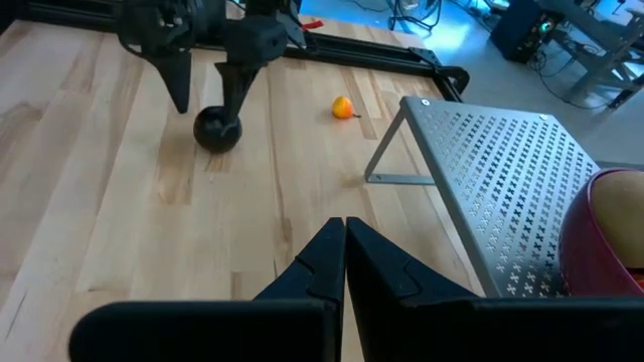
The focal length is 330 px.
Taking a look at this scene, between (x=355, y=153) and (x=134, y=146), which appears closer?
(x=134, y=146)

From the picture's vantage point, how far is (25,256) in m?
0.288

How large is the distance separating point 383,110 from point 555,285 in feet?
1.278

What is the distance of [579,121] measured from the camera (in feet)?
8.523

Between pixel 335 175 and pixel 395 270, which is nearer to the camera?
pixel 395 270

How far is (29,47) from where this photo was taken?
45.5 centimetres

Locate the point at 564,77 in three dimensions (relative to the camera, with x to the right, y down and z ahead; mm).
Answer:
(2194, -906, 2928)

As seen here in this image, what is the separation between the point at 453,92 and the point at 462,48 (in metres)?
2.722

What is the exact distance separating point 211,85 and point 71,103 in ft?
0.586

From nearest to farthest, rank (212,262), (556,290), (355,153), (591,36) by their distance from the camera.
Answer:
(556,290) → (212,262) → (355,153) → (591,36)

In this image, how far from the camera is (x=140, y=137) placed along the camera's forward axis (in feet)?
1.323

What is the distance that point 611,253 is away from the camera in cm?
17.3

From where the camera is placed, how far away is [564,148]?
0.370 metres

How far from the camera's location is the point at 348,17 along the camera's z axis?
283.1 cm

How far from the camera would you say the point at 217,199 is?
37.4 cm

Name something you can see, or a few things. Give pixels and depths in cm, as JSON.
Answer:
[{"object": "black ball", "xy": [216, 130], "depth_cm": 39.0}, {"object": "small orange fruit", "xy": [343, 107], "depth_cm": 51.1}, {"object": "table", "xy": [121, 181], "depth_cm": 35.8}, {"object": "perforated metal stand", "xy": [503, 171], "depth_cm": 31.7}]

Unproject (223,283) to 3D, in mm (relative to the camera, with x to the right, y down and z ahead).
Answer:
(-93, 101, 317)

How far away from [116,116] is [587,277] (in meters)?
0.492
